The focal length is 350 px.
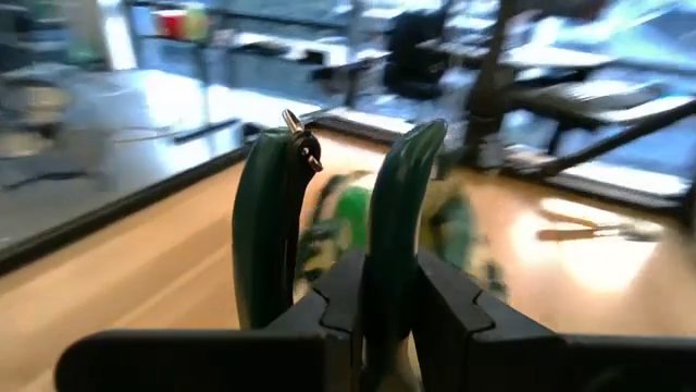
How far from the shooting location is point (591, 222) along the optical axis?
557 millimetres

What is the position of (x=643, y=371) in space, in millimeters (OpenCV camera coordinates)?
(29, 17, 35)

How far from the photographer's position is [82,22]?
13.207 feet

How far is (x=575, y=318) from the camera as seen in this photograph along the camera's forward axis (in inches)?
15.14

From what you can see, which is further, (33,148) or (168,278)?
(33,148)

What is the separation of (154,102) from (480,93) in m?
3.85

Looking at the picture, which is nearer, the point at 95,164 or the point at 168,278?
the point at 168,278

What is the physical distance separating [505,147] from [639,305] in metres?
0.38

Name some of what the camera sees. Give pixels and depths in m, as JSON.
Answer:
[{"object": "dark-handled pruners", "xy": [392, 207], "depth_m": 0.084}]

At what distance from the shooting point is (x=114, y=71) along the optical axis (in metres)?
4.51

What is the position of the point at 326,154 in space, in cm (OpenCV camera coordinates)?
(-5.0, -9.3, 71.9)

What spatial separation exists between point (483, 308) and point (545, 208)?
2.006ft

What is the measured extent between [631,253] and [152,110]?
12.627 ft

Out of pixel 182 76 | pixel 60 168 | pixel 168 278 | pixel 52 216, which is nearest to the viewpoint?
pixel 168 278

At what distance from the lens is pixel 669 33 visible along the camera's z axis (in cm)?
252.9

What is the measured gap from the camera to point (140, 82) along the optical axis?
4218 mm

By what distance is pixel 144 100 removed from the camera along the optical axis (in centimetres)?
364.4

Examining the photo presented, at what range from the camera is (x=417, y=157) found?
0.08 metres
